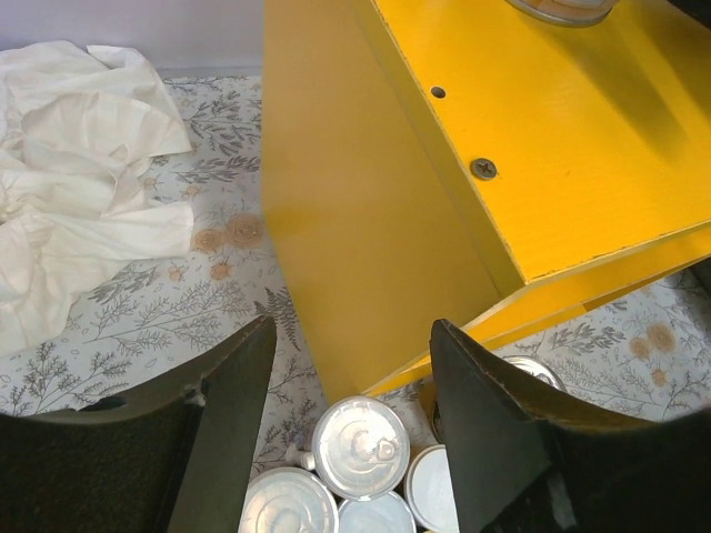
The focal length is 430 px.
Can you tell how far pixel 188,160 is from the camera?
Roughly 0.506 m from the viewpoint.
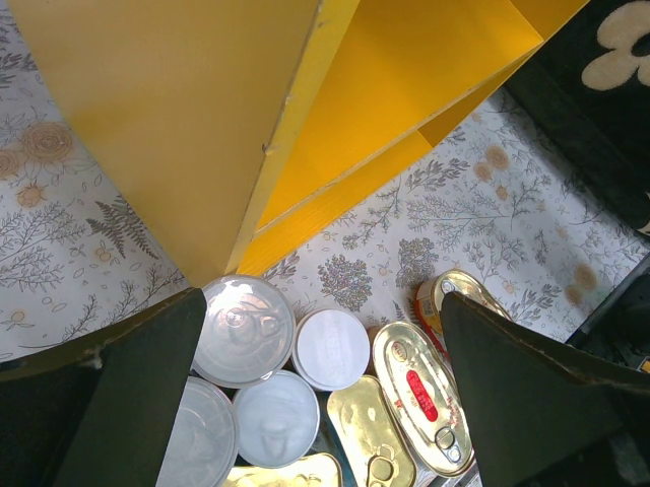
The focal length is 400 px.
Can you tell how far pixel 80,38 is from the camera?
Roughly 0.189 m from the viewpoint.
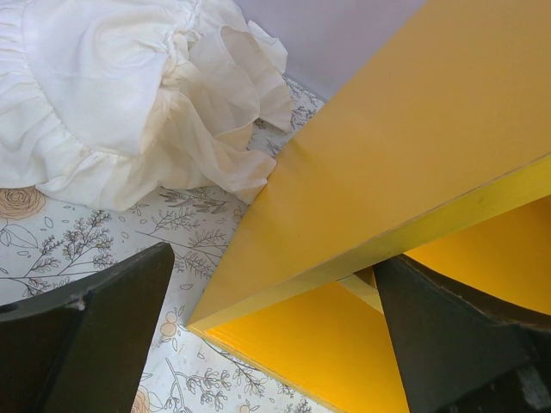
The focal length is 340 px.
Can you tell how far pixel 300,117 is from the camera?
Roughly 0.493 m from the viewpoint.
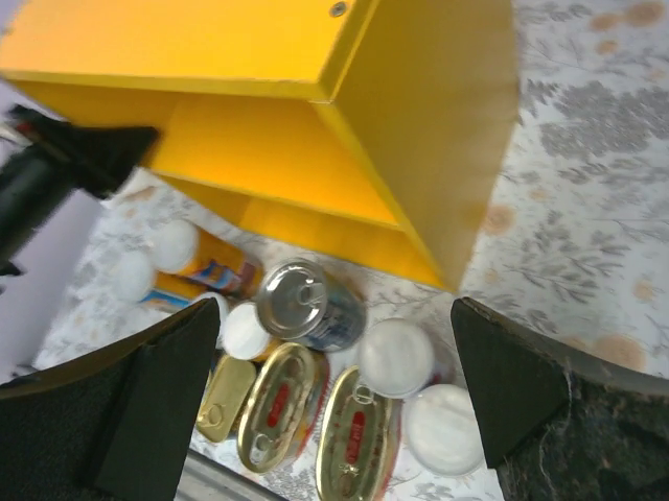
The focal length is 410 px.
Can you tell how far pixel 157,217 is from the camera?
Roughly 0.718 m from the viewpoint.
